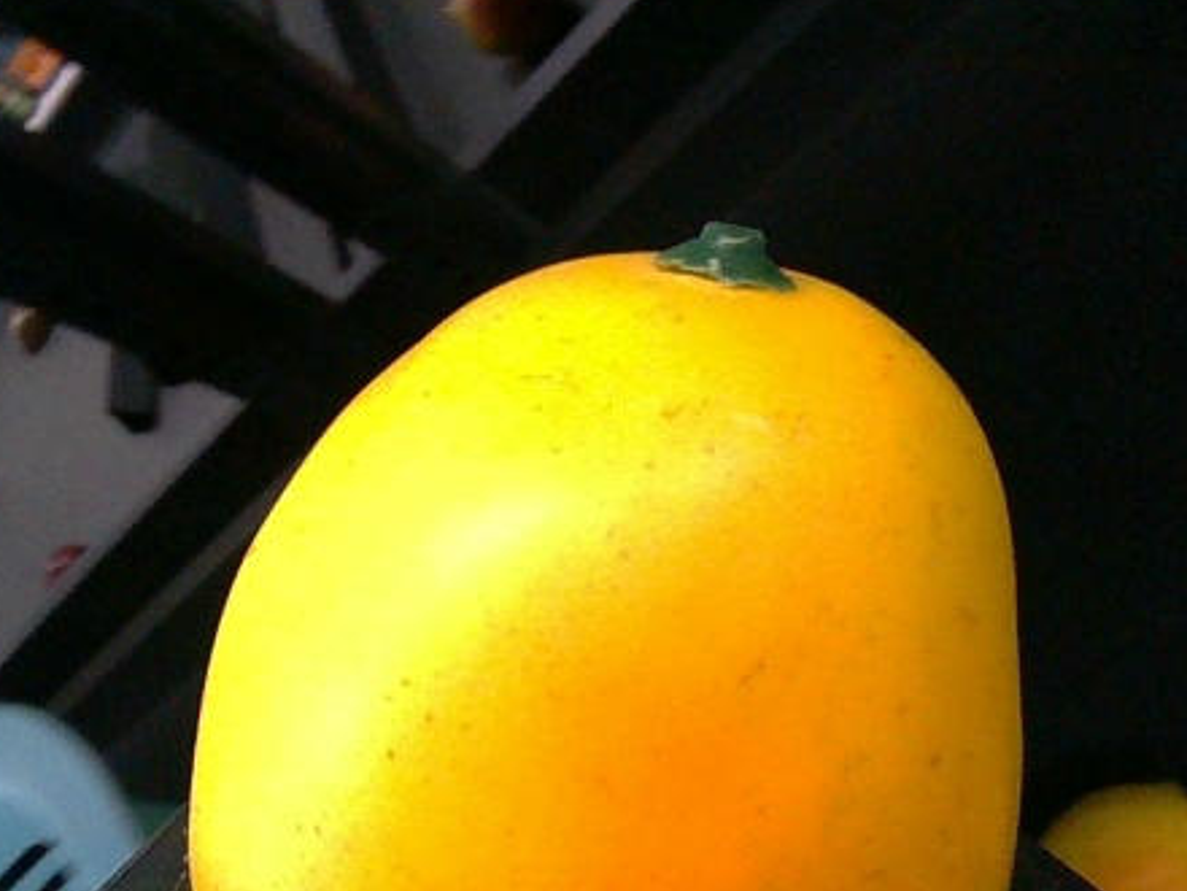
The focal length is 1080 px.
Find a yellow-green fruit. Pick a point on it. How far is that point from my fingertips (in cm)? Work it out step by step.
Where the fingertips would meet: pixel (584, 821), depth ≈ 10.0 cm
Yellow-green fruit: pixel (611, 762), depth ≈ 6.2 cm
Ahead = object depth - fingertip depth = 6.2 - 10.0 = -3.8 cm
Right of the fingertips ≈ -0.1 cm
Down from the fingertips ≈ -1.2 cm
Distance = sqrt(ahead^2 + right^2 + down^2) = sqrt((-3.8)^2 + (-0.1)^2 + (-1.2)^2) = 4.0 cm
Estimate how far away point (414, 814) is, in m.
0.064
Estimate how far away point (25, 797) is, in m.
0.200
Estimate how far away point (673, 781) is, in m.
0.062
